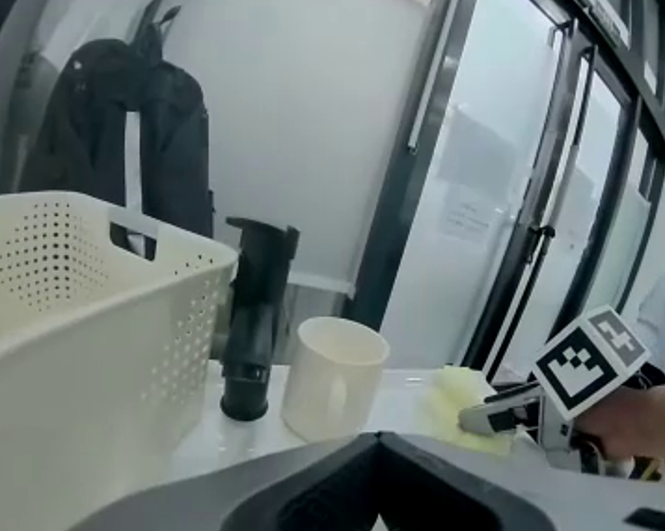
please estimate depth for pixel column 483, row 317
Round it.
Pixel column 483, row 317 sits about 54 inches away.
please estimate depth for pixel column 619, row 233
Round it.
Pixel column 619, row 233 sits about 61 inches away.
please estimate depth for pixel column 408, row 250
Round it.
Pixel column 408, row 250 sits about 45 inches away.
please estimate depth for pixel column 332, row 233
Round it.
Pixel column 332, row 233 sits about 43 inches away.
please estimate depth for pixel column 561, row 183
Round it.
Pixel column 561, row 183 sits about 48 inches away.
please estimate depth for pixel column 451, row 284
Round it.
Pixel column 451, row 284 sits about 50 inches away.
